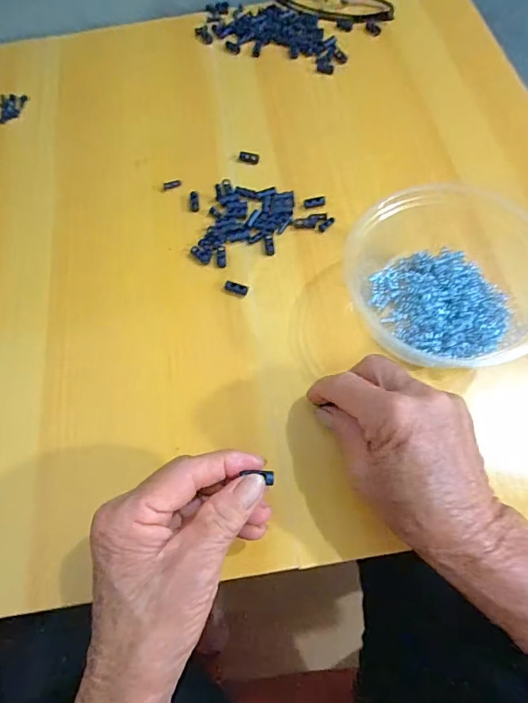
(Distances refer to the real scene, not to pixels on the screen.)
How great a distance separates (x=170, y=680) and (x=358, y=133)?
0.448 m

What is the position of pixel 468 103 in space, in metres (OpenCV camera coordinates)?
(0.196, -0.237, 0.422)

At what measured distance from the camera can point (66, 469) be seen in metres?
0.307

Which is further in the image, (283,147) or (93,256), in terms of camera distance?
(283,147)

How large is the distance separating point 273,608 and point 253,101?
70.9 cm

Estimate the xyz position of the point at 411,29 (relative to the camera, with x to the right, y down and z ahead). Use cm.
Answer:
(15.8, -34.7, 47.4)

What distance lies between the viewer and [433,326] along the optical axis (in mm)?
319

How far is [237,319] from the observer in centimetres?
34.7

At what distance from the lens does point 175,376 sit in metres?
0.331

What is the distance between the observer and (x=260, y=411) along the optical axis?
0.314 meters

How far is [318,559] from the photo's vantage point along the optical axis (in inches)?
10.73

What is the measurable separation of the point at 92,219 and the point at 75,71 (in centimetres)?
21.6

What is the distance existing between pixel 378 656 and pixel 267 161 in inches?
17.43

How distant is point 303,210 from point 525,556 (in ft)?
0.967

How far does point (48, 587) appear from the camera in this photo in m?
0.284

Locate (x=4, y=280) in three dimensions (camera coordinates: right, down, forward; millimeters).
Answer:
(-217, -60, 369)

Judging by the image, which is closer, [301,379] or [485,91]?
[301,379]

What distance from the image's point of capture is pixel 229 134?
1.410 ft

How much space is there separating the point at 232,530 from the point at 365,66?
47.2 cm

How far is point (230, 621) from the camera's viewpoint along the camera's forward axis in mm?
676

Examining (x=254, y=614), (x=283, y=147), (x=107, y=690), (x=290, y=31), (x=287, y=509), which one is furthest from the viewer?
(x=254, y=614)

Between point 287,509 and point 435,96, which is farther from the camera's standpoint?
point 435,96

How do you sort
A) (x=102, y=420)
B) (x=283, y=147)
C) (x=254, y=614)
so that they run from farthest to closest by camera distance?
(x=254, y=614) > (x=283, y=147) > (x=102, y=420)
